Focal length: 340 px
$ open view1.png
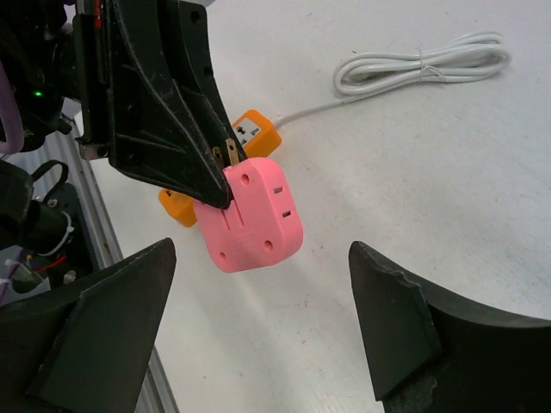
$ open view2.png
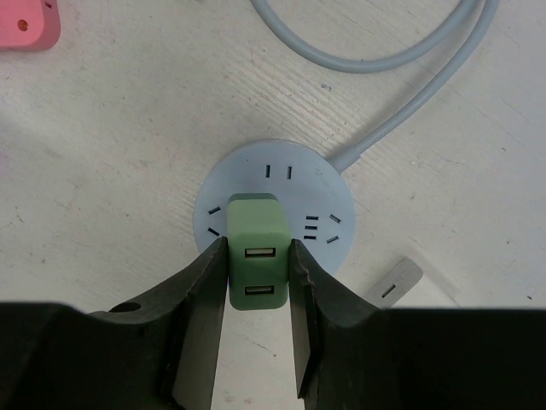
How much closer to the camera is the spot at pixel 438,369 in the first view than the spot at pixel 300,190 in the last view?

5.2 inches

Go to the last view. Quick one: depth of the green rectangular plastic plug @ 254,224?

5.5 inches

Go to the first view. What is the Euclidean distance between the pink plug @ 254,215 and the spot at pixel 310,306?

6.6 inches

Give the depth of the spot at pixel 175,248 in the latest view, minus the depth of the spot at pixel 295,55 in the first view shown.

-9.1 inches

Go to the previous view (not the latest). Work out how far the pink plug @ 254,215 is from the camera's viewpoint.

6.9 inches

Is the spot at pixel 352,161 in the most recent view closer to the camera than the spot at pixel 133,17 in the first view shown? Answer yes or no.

no

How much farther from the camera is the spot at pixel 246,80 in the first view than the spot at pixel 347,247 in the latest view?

10.9 inches

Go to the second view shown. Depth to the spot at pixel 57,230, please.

9.2 inches

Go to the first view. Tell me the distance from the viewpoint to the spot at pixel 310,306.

12.2 inches

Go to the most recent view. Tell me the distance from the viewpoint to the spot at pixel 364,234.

9.4 inches

